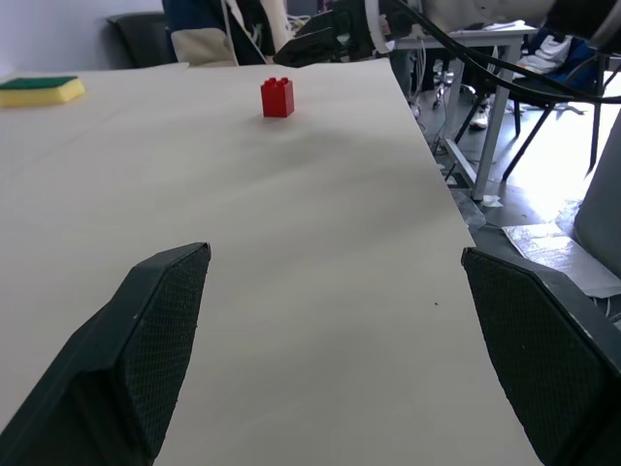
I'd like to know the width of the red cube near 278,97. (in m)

0.039 m

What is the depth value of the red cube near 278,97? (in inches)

18.1 in

